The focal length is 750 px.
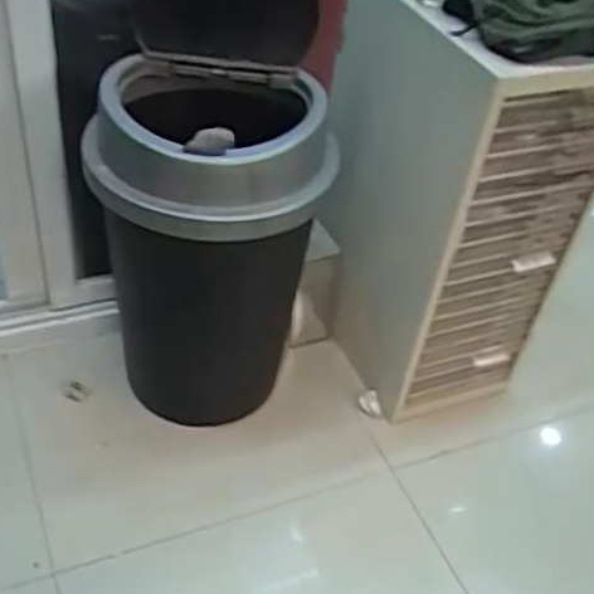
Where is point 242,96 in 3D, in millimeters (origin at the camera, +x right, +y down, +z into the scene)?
(-90, -324, 1234)

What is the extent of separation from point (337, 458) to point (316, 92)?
0.643m

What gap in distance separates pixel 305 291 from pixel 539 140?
0.590 metres

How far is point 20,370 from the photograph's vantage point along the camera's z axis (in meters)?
1.410

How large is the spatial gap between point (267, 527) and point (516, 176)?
677 millimetres

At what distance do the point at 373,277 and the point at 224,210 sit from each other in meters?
0.548

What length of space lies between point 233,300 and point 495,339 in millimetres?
542

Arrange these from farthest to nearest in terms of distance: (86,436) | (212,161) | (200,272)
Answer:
(86,436)
(200,272)
(212,161)

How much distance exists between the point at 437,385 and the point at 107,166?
772 millimetres

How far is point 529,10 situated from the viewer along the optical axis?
106.6cm

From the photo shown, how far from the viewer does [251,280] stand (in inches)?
44.57

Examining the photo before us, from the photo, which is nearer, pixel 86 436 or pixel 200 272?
pixel 200 272

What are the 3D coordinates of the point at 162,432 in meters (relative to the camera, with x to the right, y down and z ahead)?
(-0.248, 0.250, 1.367)

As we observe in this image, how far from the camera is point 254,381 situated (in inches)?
52.87

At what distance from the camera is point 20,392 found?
4.499 feet

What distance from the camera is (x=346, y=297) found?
60.61 inches

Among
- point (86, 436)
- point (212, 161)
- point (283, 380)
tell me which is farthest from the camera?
point (283, 380)

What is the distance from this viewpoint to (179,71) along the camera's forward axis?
1.173 m

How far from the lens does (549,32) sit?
1048 millimetres

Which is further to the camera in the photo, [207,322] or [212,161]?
[207,322]

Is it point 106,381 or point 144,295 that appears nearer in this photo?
point 144,295

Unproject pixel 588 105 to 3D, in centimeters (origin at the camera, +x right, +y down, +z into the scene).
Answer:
(41.7, -27.4, 111.4)

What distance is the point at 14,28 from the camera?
963mm
